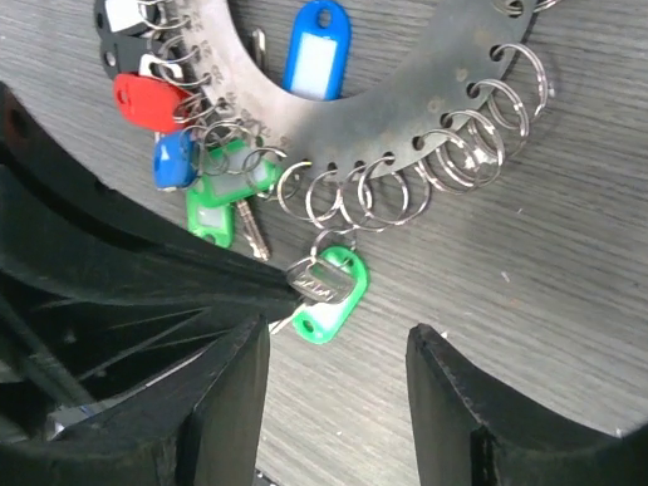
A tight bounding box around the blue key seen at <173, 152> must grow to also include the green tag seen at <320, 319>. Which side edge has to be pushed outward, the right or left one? Right.
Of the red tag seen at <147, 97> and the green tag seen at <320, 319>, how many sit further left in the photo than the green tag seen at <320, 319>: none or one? One.
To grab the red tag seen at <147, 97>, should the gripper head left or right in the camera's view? Left.
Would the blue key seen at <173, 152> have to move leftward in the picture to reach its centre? No.
